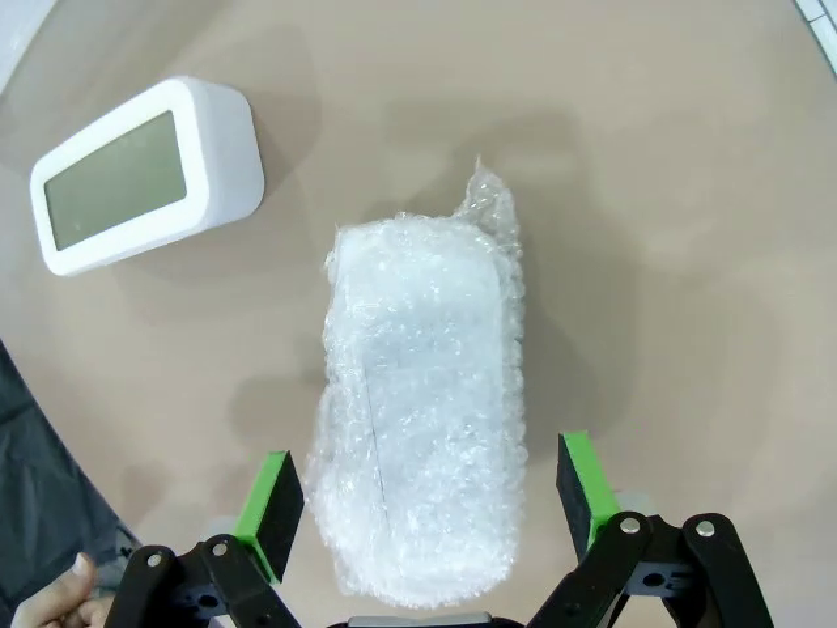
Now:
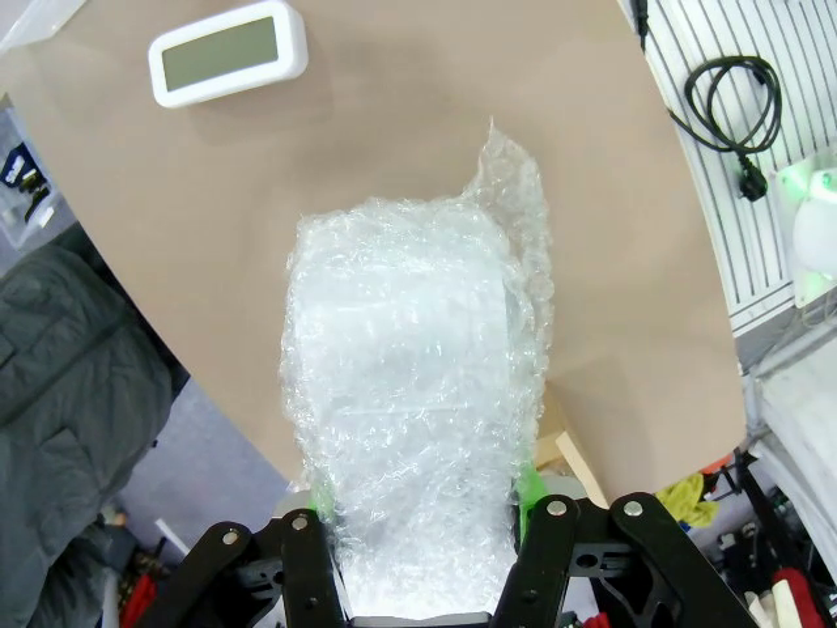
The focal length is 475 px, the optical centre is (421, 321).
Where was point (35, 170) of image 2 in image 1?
hidden
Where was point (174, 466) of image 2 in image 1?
hidden
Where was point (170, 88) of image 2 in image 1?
[60, 245]
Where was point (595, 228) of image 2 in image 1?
[778, 451]
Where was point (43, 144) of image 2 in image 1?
out of view
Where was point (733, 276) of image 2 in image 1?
out of view
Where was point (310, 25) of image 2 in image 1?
[271, 114]
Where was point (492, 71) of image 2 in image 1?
[620, 184]
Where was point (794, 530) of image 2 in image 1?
out of view
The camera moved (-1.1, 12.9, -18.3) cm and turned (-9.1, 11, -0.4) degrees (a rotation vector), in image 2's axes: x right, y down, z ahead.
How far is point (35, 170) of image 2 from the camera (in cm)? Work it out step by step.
In image 1: hidden, so can't triangulate
Estimated depth ~ 123.6 cm
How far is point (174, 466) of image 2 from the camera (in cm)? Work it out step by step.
In image 1: hidden, so can't triangulate
Estimated depth ~ 194.5 cm
